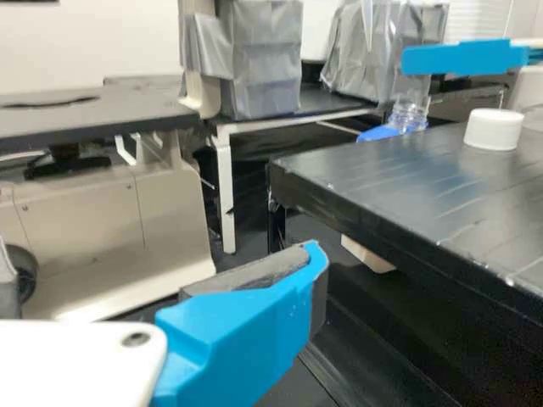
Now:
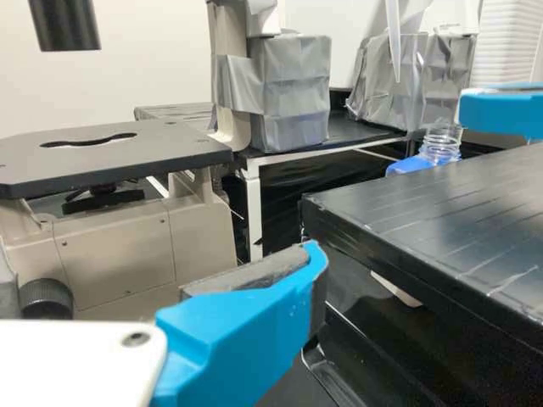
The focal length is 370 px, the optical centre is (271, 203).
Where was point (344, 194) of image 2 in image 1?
[313, 157]
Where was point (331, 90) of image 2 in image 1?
[305, 61]
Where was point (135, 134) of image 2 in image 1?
[100, 98]
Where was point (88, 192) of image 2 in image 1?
[51, 157]
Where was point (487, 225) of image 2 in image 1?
[445, 185]
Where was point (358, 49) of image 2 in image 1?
[333, 19]
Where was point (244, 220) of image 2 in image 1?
[215, 189]
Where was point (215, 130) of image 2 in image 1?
[184, 96]
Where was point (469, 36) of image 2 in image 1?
[441, 7]
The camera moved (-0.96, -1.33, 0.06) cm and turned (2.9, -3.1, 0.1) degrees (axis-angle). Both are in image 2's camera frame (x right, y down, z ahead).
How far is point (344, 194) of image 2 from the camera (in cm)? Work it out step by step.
Match in image 1: (313, 157)
Lens distortion: small
Corrected for the turn = (313, 157) rotated by (-2.9, 3.1, -0.1) degrees = (333, 176)
Disparity in y = 176 - 194 = -18 px
Pixels from centre = 176 - 203 = -27 px
Depth = (focal length * move down - pixels from centre * move ahead) / disparity = (370 * (-1.33) - (-27) * 0.06) / (-18) = (-492.1 - (-1.62)) / (-18) = -490.48 / (-18) = 27.2 cm
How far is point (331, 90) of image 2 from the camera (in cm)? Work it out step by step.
Match in image 1: (305, 61)
Lens distortion: small
Corrected for the turn = (305, 61) rotated by (-2.9, 3.1, -0.1) degrees = (324, 81)
Disparity in y = 81 - 90 = -9 px, too small to triangulate
Estimated depth: about 65.6 cm
